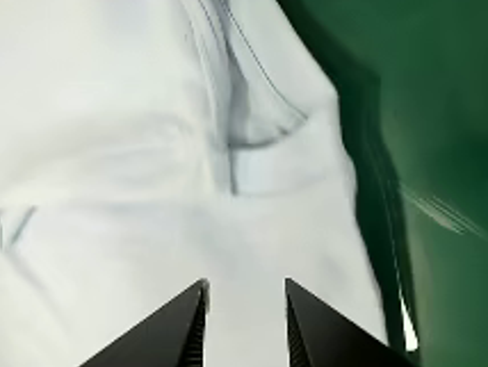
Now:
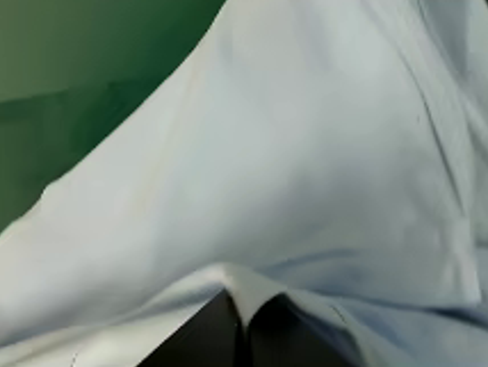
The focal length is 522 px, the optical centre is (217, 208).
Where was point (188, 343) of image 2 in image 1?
on the gripper
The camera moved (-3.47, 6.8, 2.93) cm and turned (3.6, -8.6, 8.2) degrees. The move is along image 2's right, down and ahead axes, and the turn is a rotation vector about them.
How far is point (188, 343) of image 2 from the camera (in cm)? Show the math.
Same point in image 1: it moves with the camera, so can't triangulate
Estimated depth ~ 13.8 cm
